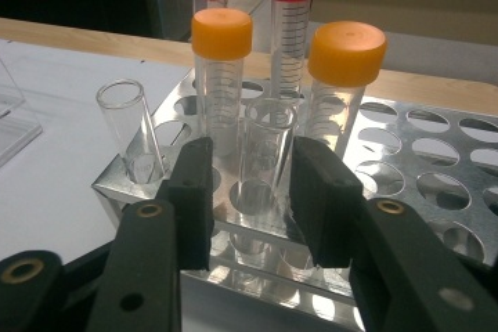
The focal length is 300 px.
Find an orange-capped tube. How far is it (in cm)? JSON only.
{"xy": [347, 43], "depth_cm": 8.4}
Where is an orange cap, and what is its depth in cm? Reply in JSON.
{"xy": [222, 24], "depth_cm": 9.7}
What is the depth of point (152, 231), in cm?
6.5
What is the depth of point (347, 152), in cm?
13.2
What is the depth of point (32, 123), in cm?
26.0
